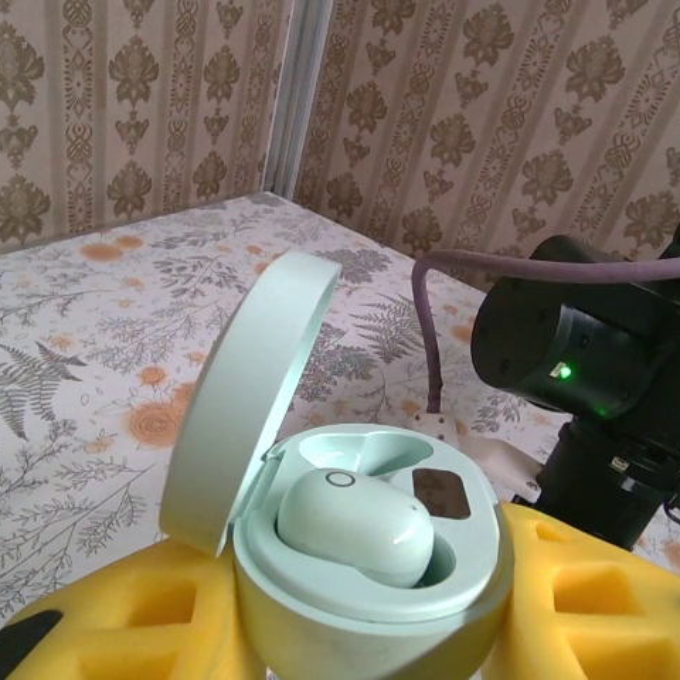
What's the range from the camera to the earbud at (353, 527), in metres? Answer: Estimated at 0.069 metres.
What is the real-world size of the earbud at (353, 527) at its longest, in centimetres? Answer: Around 2.0 centimetres, longest side.
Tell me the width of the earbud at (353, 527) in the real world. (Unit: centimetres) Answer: Probably around 1.2 centimetres.
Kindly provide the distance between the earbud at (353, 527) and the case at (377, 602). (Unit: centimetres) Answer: It's about 1.0 centimetres.
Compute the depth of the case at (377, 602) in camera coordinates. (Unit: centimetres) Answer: The camera is 6.2 centimetres from the case at (377, 602).
